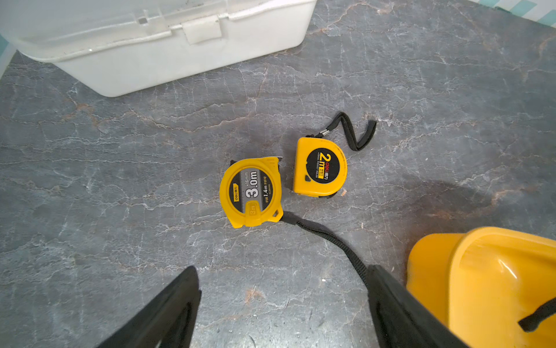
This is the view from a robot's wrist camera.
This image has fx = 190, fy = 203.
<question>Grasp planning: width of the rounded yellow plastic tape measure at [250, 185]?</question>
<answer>5.6 cm.</answer>
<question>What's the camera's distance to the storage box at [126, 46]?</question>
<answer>16.0 cm.</answer>
